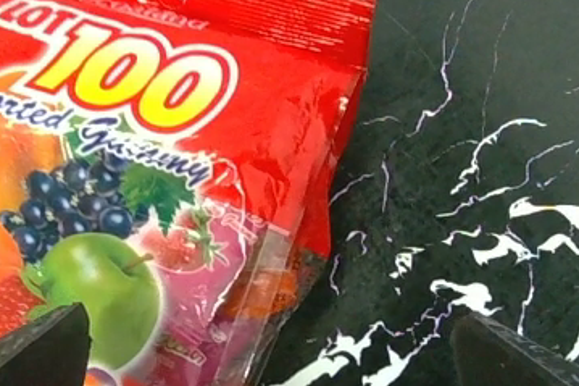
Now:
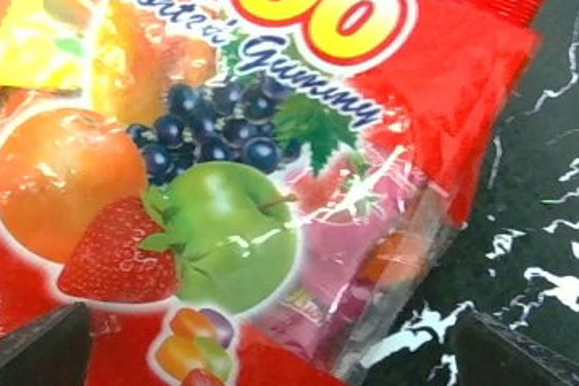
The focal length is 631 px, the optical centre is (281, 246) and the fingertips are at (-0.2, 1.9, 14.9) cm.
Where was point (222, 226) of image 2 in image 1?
[94, 291]
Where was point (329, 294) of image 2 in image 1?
[193, 340]
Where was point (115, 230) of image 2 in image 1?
[2, 306]
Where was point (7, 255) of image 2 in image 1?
out of view
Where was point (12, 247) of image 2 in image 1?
out of view
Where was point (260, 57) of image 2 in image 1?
[97, 137]
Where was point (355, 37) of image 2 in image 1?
[182, 106]
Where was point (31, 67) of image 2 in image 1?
out of view
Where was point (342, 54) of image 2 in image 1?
[170, 123]
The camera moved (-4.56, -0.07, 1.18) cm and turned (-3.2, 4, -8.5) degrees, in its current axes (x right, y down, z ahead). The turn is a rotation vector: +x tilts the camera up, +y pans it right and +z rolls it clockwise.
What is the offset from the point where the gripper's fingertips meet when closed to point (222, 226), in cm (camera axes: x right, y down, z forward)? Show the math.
Match in image 1: (94, 291)
Lens distortion: small
Corrected for the turn = (94, 291) rotated by (3.2, -4, 8.5) degrees = (43, 224)
Parallax in x = 43 - 222 = -179 px
Pixels from centre = 43 - 281 = -238 px
Depth = (focal length × move right - pixels from centre × move ahead) / parallax = (631 × (-4.56) - (-238) × 1.18) / (-179) = (-2877.36 - (-280.84)) / (-179) = -2596.52 / (-179) = 14.5 cm
Right of the camera = (x - centre x) × depth / focal length = (222 - 281) × 14.5 / 631 = -1.4 cm
Down from the camera = (y - centre y) × depth / focal length = (226 - 246) × 14.5 / 631 = -0.5 cm
Offset = (right, down, depth) - fingertips = (-1.4, -0.5, 14.5) - (-0.2, 1.9, 14.9) = (-1.2, -2.4, -0.4) cm
Between the fingers? no
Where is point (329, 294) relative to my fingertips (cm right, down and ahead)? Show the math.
Match in image 1: (193, 340)
Lens distortion: small
Corrected for the turn = (193, 340) rotated by (3.2, -4, 8.5) degrees = (138, 288)
Parallax in x = 138 - 329 = -191 px
Pixels from centre = 138 - 281 = -143 px
Depth = (focal length × move right - pixels from centre × move ahead) / parallax = (631 × (-4.56) - (-143) × 1.18) / (-191) = (-2877.36 - (-168.74)) / (-191) = -2708.62 / (-191) = 14.2 cm
Right of the camera = (x - centre x) × depth / focal length = (329 - 281) × 14.2 / 631 = 1.1 cm
Down from the camera = (y - centre y) × depth / focal length = (294 - 246) × 14.2 / 631 = 1.1 cm
Offset = (right, down, depth) - fingertips = (1.1, 1.1, 14.2) - (-0.2, 1.9, 14.9) = (1.3, -0.8, -0.7) cm
Between the fingers? maybe
